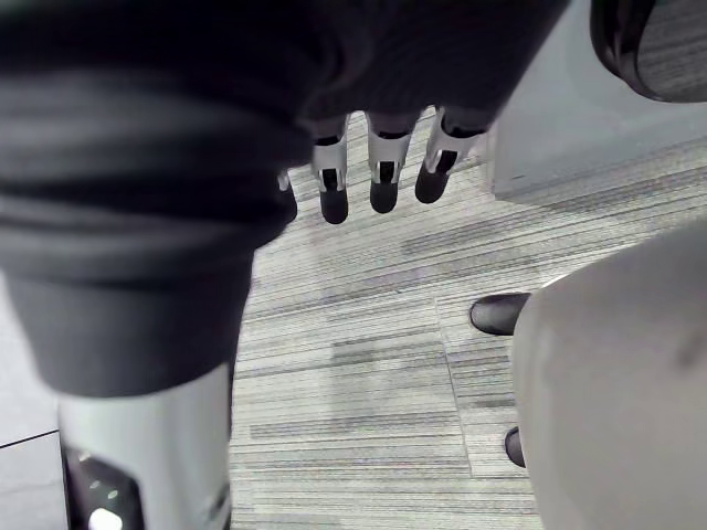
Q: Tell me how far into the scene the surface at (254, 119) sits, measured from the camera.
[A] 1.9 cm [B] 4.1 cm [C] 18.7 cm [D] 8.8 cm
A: B
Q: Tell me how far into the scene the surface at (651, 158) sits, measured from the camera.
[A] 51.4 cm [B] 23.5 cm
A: A
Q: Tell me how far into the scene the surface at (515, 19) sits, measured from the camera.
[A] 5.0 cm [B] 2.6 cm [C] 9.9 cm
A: A
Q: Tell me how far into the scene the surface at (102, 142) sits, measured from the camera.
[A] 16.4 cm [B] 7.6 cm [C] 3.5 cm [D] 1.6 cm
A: C
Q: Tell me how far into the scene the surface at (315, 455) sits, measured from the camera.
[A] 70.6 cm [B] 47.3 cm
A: A
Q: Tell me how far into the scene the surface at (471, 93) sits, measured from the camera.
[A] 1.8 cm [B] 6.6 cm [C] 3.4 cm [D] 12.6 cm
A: B
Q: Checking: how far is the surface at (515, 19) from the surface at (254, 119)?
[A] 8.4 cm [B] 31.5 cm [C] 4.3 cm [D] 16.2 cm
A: C
